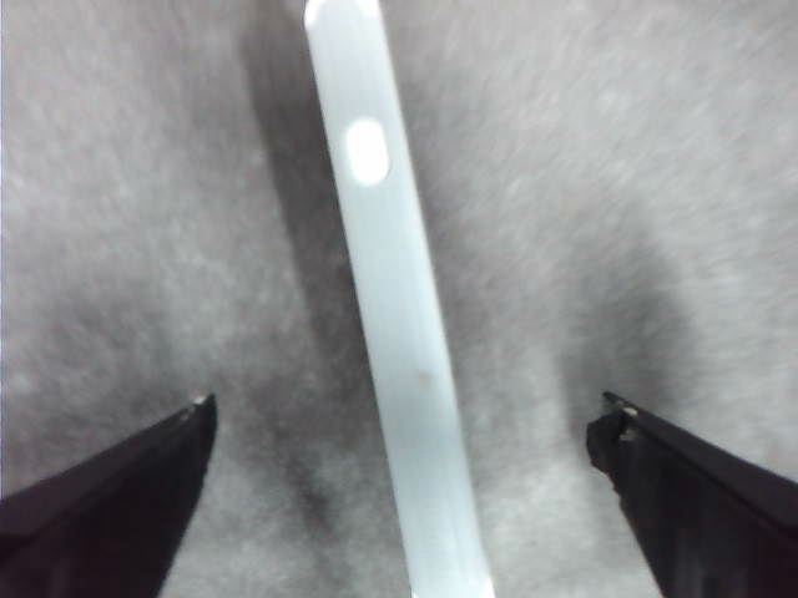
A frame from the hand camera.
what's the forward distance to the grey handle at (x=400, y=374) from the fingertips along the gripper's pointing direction 0.014m from the fingertips.
